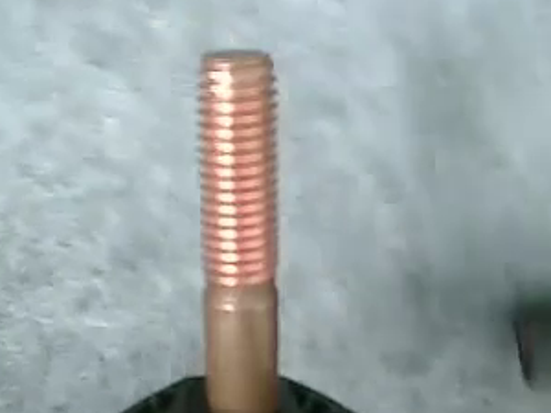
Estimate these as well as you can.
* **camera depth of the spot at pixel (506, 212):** 17 cm
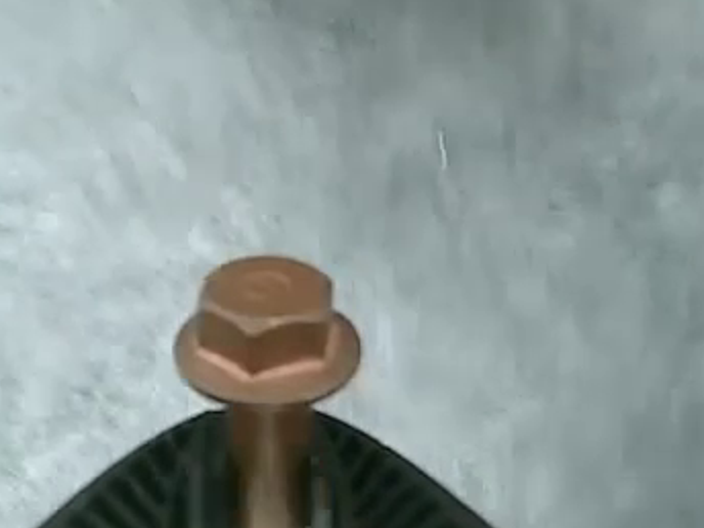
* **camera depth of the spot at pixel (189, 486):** 11 cm
